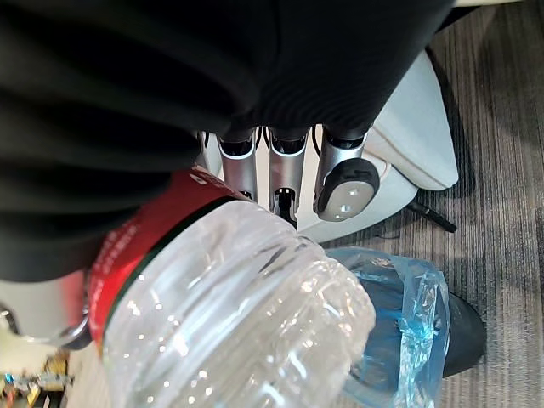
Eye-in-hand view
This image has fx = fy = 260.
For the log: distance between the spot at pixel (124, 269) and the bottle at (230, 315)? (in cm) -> Estimated: 3.4 centimeters.
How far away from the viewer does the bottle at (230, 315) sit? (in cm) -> The camera is 7.3 centimeters from the bottle at (230, 315).
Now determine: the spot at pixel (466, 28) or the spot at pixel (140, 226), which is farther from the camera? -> The spot at pixel (466, 28) is more distant.
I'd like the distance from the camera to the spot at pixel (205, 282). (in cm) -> 7.4 centimeters, roughly.
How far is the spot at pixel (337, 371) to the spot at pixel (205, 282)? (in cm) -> Estimated: 5.0 centimeters.
